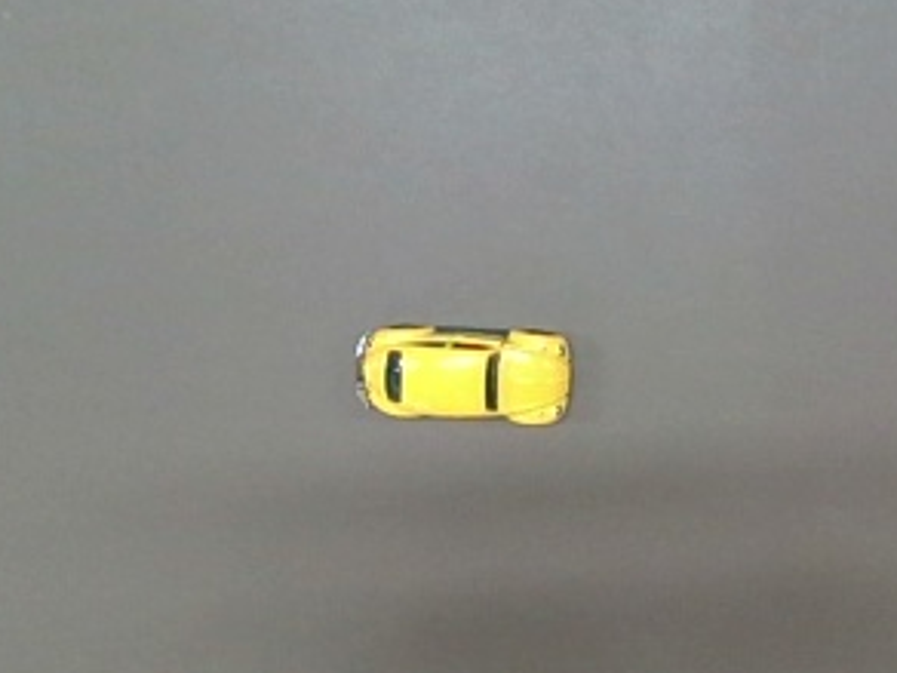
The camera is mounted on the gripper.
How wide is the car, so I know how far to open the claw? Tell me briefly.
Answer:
Around 4.7 centimeters across.
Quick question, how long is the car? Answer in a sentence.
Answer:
It comes to about 10.8 centimeters.
